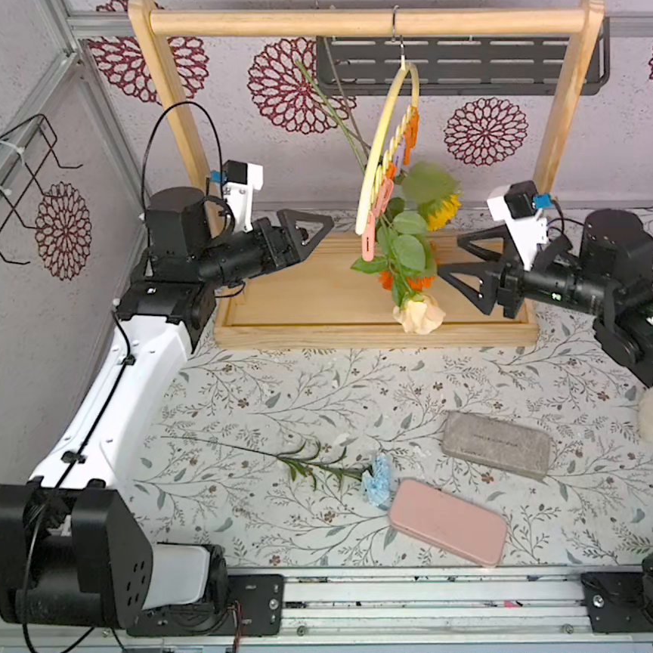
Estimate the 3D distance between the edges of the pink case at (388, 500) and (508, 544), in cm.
17.7
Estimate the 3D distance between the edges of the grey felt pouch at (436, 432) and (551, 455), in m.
0.178
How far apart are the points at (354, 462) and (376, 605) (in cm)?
19.5
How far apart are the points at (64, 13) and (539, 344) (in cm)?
98.1
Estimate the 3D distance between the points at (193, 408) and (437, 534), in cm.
44.7
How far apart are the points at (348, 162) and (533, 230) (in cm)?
21.2
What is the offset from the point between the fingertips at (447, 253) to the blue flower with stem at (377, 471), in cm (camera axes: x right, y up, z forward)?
-8.8, -31.7, 13.3
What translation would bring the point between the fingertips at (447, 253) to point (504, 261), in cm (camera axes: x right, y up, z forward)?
5.6, -1.0, -7.1
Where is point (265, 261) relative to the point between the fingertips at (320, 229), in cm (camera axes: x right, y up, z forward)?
-5.8, -4.3, -7.1
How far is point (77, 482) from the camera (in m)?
0.423
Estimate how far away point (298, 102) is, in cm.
109.3
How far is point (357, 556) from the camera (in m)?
0.800
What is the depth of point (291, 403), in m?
0.947
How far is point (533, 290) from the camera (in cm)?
62.8
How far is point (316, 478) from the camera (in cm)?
86.2
